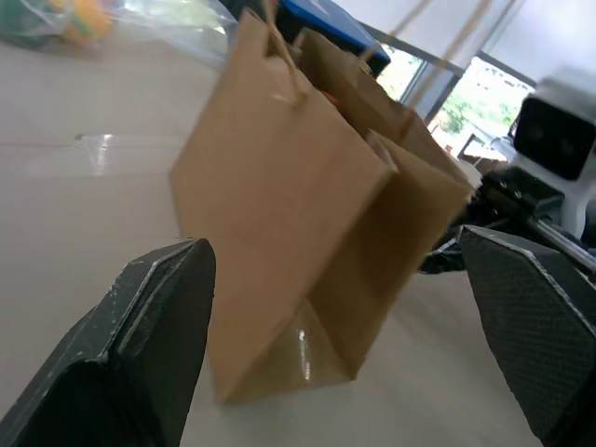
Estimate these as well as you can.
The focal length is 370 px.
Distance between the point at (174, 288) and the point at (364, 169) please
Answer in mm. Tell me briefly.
Somewhere around 94 mm.
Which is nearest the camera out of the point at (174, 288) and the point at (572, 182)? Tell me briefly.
The point at (174, 288) is closer to the camera.
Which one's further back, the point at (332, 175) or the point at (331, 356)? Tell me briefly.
My answer is the point at (331, 356).
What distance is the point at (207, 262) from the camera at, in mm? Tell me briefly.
About 92 mm from the camera.
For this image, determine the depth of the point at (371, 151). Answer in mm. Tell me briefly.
About 142 mm.
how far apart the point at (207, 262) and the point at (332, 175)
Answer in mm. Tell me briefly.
Looks like 78 mm.
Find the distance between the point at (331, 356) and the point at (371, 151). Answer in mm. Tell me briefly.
That's roughly 156 mm.
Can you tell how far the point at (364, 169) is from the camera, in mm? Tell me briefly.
Maybe 143 mm.
